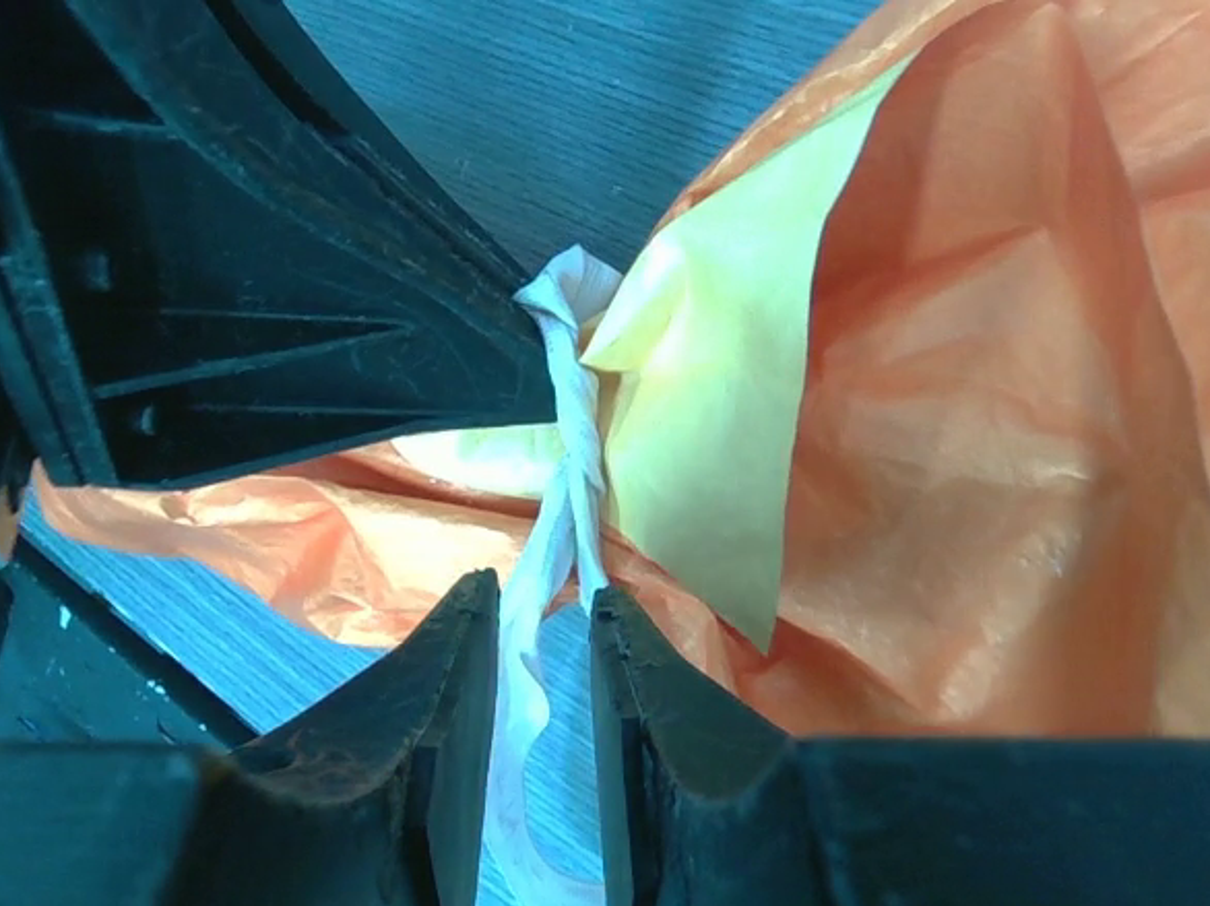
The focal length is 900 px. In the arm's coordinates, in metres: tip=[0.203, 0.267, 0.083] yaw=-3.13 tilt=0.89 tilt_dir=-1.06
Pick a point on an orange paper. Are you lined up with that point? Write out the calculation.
Orange paper: at (1060, 380)
Going straight down, the gripper lands at: (700, 535)
Error right in the picture ≈ 0.073 m
Error up in the picture ≈ 0.036 m
Picture right, in the arm's axes = (cos(yaw), sin(yaw)) = (cos(-3.13), sin(-3.13)) = (-1.000, -0.012)
Picture up, in the arm's axes = (-sin(yaw), cos(yaw)) = (0.012, -1.000)
Move = error right × picture right + error up × picture up = 0.073 × (-1.000, -0.012) + 0.036 × (0.012, -1.000) = (-0.073, -0.037) m
Target = tip + move = (0.203, 0.267) + (-0.073, -0.037) = (0.130, 0.230) m
Distance to move = √((-0.073)² + (-0.037)²) = 0.082 m
Lined up (within 0.02 m)? 0.082 ≥ 0.02, so no
